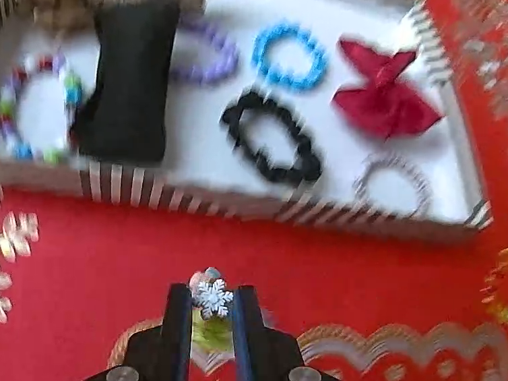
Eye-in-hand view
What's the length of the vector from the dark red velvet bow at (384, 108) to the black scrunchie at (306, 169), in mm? 83
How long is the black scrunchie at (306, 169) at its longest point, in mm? 67
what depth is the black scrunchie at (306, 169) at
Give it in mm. 237
